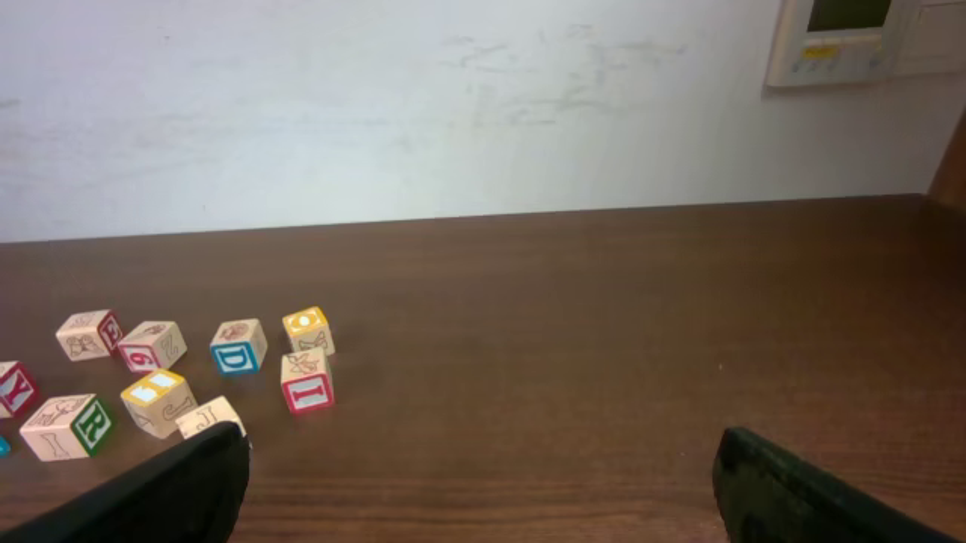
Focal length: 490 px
**Going 90 mm along the direction the fingers point: short of the block located at (159, 398) still?**
yes

**Work out how far left or right the block located at (159, 398) is from the claw.**
The arm's lateral step to align the jaws with the block located at (159, 398) is 211 mm to the left.

